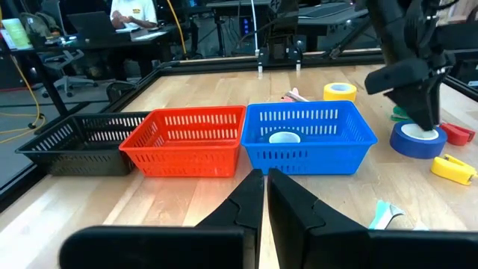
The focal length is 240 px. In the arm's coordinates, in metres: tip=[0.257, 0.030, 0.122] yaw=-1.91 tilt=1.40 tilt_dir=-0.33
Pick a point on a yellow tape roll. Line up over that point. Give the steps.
Yellow tape roll: pixel (337, 90)
Spot straight below the gripper: below the image
Gap right in the image ≈ 0.161 m
Gap up in the image ≈ 0.344 m
Image right, in the arm's axes = (cos(yaw), sin(yaw)) = (cos(-1.91), sin(-1.91)) = (-0.333, -0.943)
Image up, in the arm's axes = (-sin(yaw), cos(yaw)) = (0.943, -0.333)
Move = gap right × image right + gap up × image up = 0.161 × (-0.333, -0.943) + 0.344 × (0.943, -0.333) = (0.271, -0.266) m
New position = tip + move = (0.257, 0.030) + (0.271, -0.266) = (0.528, -0.236) m
Length of the move = √(0.271² + (-0.266)²) = 0.380 m
Lined up before moving (within 0.02 m)? 0.380 ≥ 0.02, so no
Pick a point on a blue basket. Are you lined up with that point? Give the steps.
Blue basket: pixel (327, 122)
Spot straight below the gripper: below the image
Gap right in the image ≈ 0.115 m
Gap up in the image ≈ 0.251 m
Image right, in the arm's axes = (cos(yaw), sin(yaw)) = (cos(-1.91), sin(-1.91)) = (-0.333, -0.943)
Image up, in the arm's axes = (-sin(yaw), cos(yaw)) = (0.943, -0.333)
Move = gap right × image right + gap up × image up = 0.115 × (-0.333, -0.943) + 0.251 × (0.943, -0.333) = (0.198, -0.192) m
New position = tip + move = (0.257, 0.030) + (0.198, -0.192) = (0.455, -0.162) m
Length of the move = √(0.198² + (-0.192)²) = 0.276 m
Lined up (within 0.02 m)? 0.276 ≥ 0.02, so no
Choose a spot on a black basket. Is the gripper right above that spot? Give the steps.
Black basket: pixel (95, 154)
Spot straight below the gripper: below the image
Gap right in the image ≈ -0.208 m
Gap up in the image ≈ 0.174 m
Image right, in the arm's axes = (cos(yaw), sin(yaw)) = (cos(-1.91), sin(-1.91)) = (-0.333, -0.943)
Image up, in the arm's axes = (-sin(yaw), cos(yaw)) = (0.943, -0.333)
Move = gap right × image right + gap up × image up = -0.208 × (-0.333, -0.943) + 0.174 × (0.943, -0.333) = (0.233, 0.138) m
New position = tip + move = (0.257, 0.030) + (0.233, 0.138) = (0.490, 0.168) m
Length of the move = √(0.233² + 0.138²) = 0.271 m
Lined up (within 0.02 m)? 0.271 ≥ 0.02, so no
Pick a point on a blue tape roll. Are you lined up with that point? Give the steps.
Blue tape roll: pixel (417, 149)
Spot straight below the gripper: below the image
Gap right in the image ≈ 0.217 m
Gap up in the image ≈ 0.186 m
Image right, in the arm's axes = (cos(yaw), sin(yaw)) = (cos(-1.91), sin(-1.91)) = (-0.333, -0.943)
Image up, in the arm's axes = (-sin(yaw), cos(yaw)) = (0.943, -0.333)
Move = gap right × image right + gap up × image up = 0.217 × (-0.333, -0.943) + 0.186 × (0.943, -0.333) = (0.103, -0.267) m
New position = tip + move = (0.257, 0.030) + (0.103, -0.267) = (0.360, -0.237) m
Length of the move = √(0.103² + (-0.267)²) = 0.286 m
Lined up (within 0.02 m)? 0.286 ≥ 0.02, so no
